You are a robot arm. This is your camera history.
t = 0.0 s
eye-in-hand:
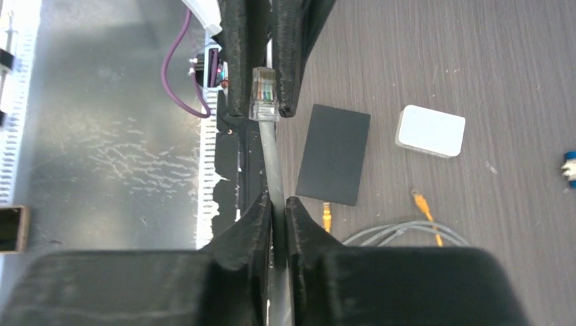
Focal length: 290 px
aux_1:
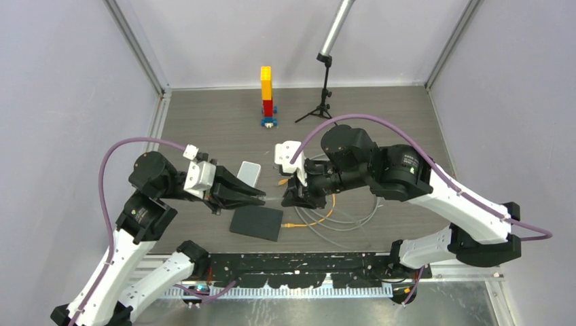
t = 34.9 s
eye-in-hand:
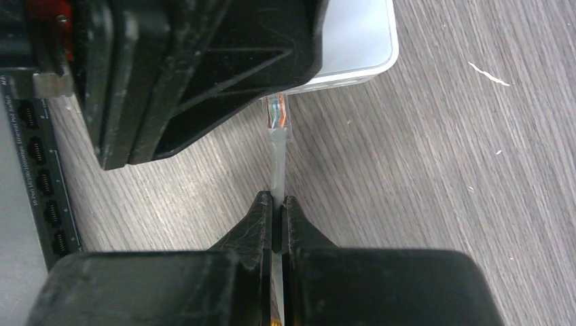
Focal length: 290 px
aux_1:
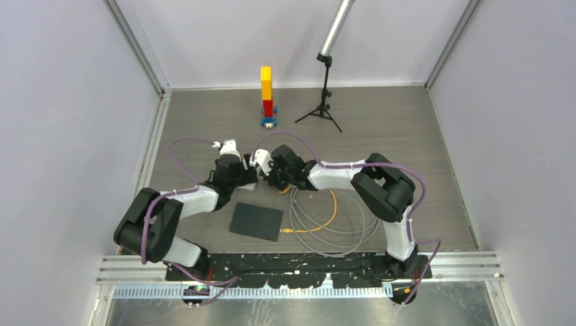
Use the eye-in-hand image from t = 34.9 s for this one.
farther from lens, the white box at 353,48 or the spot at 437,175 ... the spot at 437,175
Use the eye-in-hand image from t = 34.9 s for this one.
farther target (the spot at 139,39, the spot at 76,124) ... the spot at 76,124
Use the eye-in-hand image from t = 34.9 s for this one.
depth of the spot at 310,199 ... 15.4 cm
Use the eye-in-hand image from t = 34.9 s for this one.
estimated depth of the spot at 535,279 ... 16.7 cm
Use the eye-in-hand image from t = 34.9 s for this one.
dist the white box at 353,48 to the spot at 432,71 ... 5.5 cm
